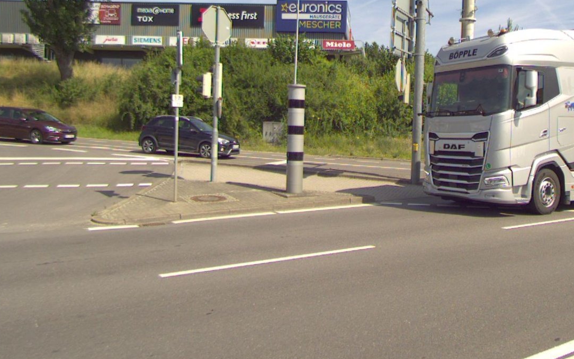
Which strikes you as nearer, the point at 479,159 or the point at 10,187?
the point at 479,159

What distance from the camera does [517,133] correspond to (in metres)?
10.1

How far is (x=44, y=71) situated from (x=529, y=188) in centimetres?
4086

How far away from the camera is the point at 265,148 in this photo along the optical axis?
26.7 metres

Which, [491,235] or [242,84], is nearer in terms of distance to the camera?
[491,235]

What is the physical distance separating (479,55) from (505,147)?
2.10 meters

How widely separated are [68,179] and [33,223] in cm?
495

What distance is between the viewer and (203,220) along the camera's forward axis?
9699 mm

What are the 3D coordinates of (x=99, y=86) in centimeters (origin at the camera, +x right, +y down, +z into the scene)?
(-1292, -628, 3714)

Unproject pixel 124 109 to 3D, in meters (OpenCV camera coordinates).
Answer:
(-9.19, -3.85, 30.54)

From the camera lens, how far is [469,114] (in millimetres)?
10991

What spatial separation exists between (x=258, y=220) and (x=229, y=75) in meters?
23.8

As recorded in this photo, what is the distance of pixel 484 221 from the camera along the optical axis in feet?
30.0

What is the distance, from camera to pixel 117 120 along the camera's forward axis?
103ft

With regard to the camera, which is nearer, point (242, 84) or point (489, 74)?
point (489, 74)

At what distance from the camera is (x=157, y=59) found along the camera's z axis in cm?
3615

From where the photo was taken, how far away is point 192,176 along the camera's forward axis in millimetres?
14866

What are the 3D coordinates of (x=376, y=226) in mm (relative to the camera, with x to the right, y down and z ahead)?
(1526, 769, 8837)

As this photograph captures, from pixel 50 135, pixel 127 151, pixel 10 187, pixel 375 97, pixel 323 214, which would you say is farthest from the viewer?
pixel 375 97

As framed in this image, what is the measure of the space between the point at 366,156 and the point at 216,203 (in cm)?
1487

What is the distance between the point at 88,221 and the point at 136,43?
4588cm

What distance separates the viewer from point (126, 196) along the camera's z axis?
1140 cm

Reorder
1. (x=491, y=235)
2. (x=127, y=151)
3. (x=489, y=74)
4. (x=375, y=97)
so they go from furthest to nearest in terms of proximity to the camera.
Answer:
(x=375, y=97) → (x=127, y=151) → (x=489, y=74) → (x=491, y=235)
